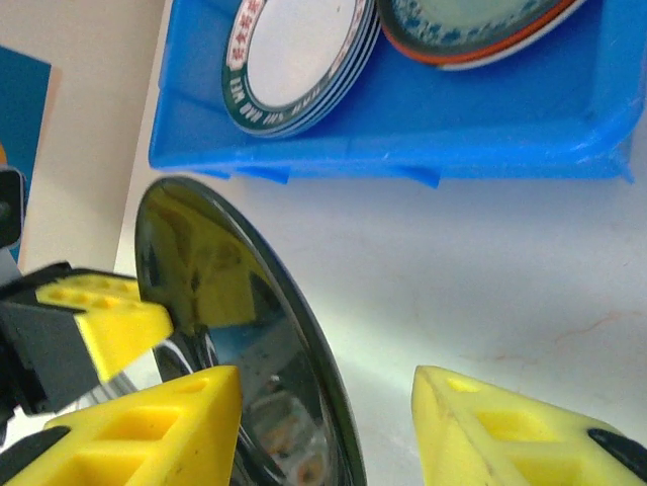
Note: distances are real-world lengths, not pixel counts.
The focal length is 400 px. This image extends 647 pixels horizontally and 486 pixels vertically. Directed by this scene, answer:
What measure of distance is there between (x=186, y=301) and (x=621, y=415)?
0.670ft

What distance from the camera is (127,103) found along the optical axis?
71.4 cm

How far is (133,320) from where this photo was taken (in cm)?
18.5

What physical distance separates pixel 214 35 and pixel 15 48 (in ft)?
1.426

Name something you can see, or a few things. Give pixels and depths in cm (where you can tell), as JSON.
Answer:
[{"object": "bin", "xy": [404, 122], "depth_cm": 27.9}, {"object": "black plate", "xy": [233, 305]}, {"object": "teal-patterned plate", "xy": [466, 24], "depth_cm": 23.2}]

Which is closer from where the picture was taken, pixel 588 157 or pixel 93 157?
pixel 588 157

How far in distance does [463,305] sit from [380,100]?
0.527 ft

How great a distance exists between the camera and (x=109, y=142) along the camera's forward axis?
70.4 cm

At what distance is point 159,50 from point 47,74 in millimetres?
180

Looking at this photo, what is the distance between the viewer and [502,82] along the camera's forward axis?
0.232 metres

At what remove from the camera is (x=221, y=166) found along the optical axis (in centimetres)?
27.7

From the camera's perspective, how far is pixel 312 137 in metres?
0.341

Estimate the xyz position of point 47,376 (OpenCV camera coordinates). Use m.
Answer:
(-0.131, 0.063, 0.187)

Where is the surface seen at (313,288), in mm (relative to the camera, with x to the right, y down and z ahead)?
(-6, 37, 330)

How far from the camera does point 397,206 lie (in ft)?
0.919

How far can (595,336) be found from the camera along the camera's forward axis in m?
0.189

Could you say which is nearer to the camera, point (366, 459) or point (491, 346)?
point (491, 346)

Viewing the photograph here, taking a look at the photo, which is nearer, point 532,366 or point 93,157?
point 532,366
